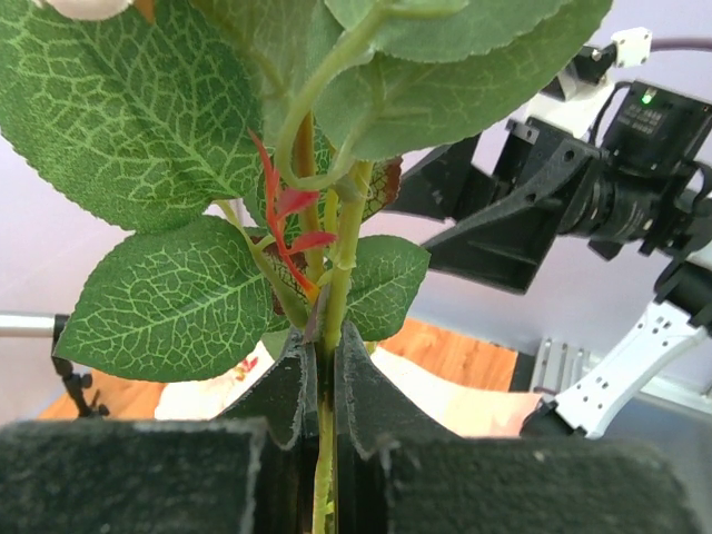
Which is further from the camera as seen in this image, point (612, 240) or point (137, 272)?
point (612, 240)

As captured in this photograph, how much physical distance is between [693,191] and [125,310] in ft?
1.52

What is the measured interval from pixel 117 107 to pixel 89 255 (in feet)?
2.69

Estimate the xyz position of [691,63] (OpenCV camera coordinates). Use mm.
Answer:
(440, -267, 650)

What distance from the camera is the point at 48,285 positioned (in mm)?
738

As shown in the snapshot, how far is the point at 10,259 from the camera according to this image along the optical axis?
0.67 meters

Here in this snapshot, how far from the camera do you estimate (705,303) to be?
1.888 ft

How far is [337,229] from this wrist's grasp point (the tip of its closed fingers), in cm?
4.3

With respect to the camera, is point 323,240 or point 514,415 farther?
point 514,415

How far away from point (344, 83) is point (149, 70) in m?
0.04

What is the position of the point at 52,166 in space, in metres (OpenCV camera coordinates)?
(-0.062, -0.021, 0.094)

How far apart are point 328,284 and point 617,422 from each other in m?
0.87

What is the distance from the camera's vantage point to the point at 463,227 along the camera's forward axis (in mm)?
309

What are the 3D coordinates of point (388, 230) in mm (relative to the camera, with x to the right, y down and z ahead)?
(64, -73, 974)

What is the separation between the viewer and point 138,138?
0.10 m

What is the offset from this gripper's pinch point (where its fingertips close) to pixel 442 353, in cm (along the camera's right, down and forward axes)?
(17.3, 14.7, 78.3)

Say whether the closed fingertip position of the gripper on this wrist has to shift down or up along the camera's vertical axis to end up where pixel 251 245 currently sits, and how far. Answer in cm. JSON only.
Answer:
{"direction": "up", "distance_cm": 2.4}

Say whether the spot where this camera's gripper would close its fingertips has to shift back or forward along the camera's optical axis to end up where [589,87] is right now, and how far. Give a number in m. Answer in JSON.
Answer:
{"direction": "forward", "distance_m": 0.172}

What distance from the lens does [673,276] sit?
60.5cm

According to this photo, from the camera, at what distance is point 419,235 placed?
0.95 meters

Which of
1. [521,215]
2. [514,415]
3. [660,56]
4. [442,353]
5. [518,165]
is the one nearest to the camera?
[521,215]

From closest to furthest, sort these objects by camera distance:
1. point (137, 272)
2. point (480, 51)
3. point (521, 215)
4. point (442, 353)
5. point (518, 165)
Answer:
point (480, 51), point (137, 272), point (521, 215), point (518, 165), point (442, 353)

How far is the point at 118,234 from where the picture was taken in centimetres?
84.6

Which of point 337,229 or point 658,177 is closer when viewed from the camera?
point 337,229

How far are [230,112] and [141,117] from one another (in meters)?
0.02

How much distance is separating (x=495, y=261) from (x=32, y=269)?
701mm

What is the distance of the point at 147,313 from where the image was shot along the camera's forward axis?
110 mm
